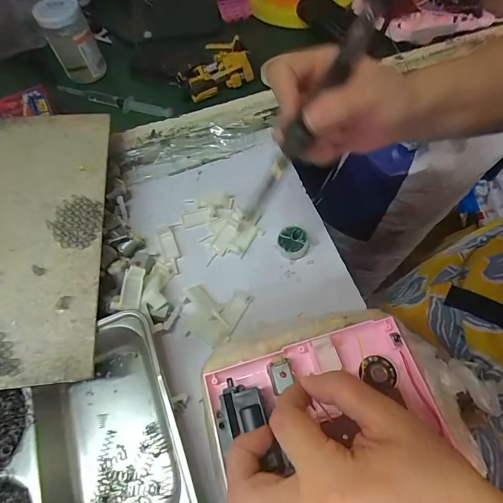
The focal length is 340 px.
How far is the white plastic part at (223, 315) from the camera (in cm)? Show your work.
Edges: (183, 311), (246, 311)
Physical size: about 6.1 cm
Size in the image = 246 - 183 = 63 px
Distance from the camera = focal length * physical size / size in the image = 340 * 6.1 / 63 = 32.9 cm
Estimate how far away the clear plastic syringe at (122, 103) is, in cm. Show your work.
Edges: (60, 91), (172, 110)
Physical size: about 16.2 cm
Size in the image = sqrt((172 - 60)^2 + (110 - 91)^2) = 114 px
Distance from the camera = focal length * physical size / size in the image = 340 * 16.2 / 114 = 48.3 cm
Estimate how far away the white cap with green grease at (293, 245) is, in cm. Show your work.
Edges: (293, 226), (293, 260)
Physical size: about 3.7 cm
Size in the image = 260 - 226 = 34 px
Distance from the camera = focal length * physical size / size in the image = 340 * 3.7 / 34 = 37.0 cm
